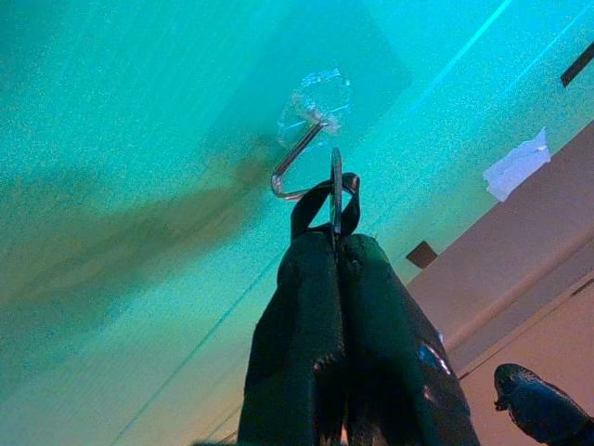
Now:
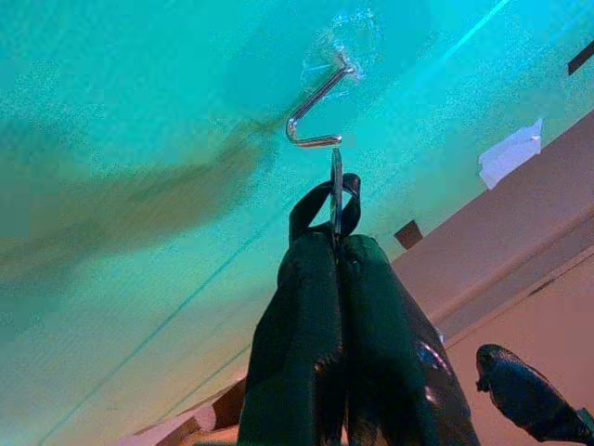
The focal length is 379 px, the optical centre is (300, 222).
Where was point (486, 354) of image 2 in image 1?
[505, 376]
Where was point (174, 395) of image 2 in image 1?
[201, 431]
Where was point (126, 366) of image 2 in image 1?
[149, 407]
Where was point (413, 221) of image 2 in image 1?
[424, 242]
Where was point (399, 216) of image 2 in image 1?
[408, 239]
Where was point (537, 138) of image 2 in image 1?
[544, 148]
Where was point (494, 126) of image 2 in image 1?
[492, 145]
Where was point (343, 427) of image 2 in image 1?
on the gripper
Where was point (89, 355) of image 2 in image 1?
[111, 400]
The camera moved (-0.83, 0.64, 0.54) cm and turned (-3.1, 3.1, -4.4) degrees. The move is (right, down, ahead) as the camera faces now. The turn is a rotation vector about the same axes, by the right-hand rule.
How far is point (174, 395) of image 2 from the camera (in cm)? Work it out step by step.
In image 1: (201, 431)
Lens distortion: small
Corrected for the turn = (201, 431) rotated by (3.1, -3.1, 4.4) degrees = (167, 399)
Disparity in x = 167 − 174 = -7 px, too small to triangulate
Estimated depth ≈ 31.1 cm
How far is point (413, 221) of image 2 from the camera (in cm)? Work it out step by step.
In image 1: (424, 242)
Lens distortion: small
Corrected for the turn = (424, 242) rotated by (3.1, -3.1, 4.4) degrees = (400, 230)
Disparity in x = 400 − 413 = -13 px
Pixels from centre = 400 − 300 = 100 px
Depth = (focal length × move right − pixels from centre × move ahead) ÷ disparity = (379 × (-0.83) − 100 × 0.54) ÷ (-13) = (-314.57 − 54) ÷ (-13) = -368.57 ÷ (-13) = 28.4 cm
